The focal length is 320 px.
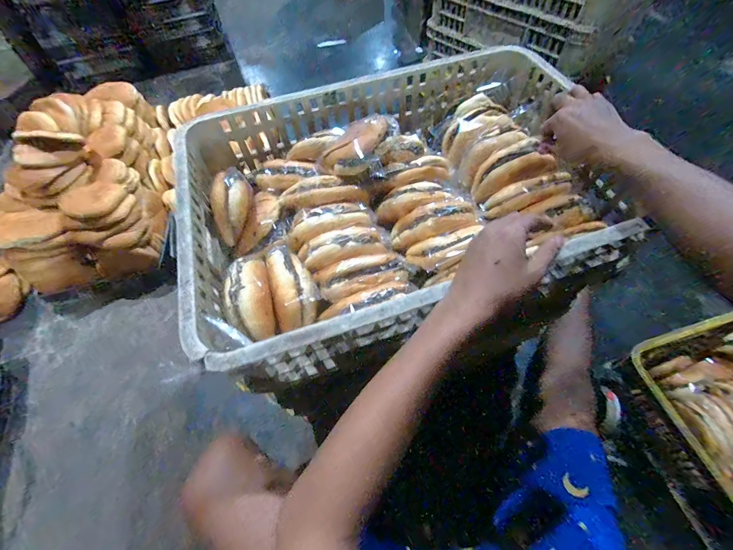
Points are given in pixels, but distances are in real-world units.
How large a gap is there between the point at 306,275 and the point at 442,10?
49.01 inches

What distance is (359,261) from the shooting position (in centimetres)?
41.9

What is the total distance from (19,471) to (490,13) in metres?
1.799

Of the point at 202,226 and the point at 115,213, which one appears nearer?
the point at 202,226

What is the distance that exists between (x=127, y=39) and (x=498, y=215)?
1933mm

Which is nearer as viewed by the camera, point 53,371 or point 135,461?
point 135,461

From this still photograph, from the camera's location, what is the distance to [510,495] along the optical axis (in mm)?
489

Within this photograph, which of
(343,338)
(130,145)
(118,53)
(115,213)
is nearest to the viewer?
(343,338)

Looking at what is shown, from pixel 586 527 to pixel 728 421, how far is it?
51.1 centimetres

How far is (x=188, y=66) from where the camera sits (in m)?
1.616

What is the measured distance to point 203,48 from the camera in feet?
5.164

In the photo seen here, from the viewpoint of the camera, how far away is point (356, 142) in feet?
1.573

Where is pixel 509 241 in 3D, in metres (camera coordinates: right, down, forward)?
(0.125, -0.030, 0.279)

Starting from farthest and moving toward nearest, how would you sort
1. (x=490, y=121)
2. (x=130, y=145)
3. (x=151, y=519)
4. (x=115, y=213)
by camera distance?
1. (x=130, y=145)
2. (x=115, y=213)
3. (x=151, y=519)
4. (x=490, y=121)

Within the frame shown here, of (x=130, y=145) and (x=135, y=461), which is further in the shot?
(x=130, y=145)

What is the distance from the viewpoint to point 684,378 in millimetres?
705

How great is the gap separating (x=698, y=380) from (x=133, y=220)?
145.5 centimetres

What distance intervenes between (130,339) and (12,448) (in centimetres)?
32.4

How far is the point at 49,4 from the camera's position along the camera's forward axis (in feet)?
4.396

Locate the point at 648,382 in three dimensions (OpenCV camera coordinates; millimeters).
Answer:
(583, 223, 660)

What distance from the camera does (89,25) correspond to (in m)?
1.418

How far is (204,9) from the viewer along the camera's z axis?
1540 mm

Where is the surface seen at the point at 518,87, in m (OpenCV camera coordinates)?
(0.270, -0.333, 0.567)
